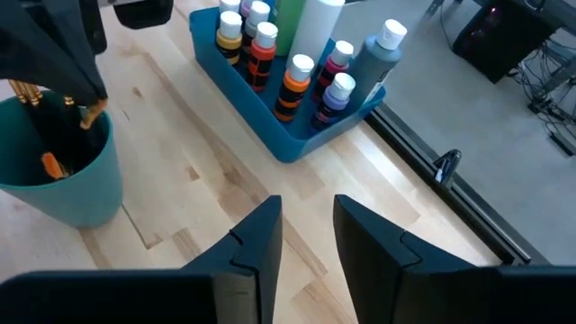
(1) If a tape measure were stretched from the green cup to the pink bottle at column 337, row 66, which way would it unroll in the image, left or right?
[A] right [B] left
Solution: A
(2) If every pixel's x is replaced by the image width minus x, which side of the green cup does the pink bottle at column 337, row 66 land on, right or left?
[A] right [B] left
Solution: B
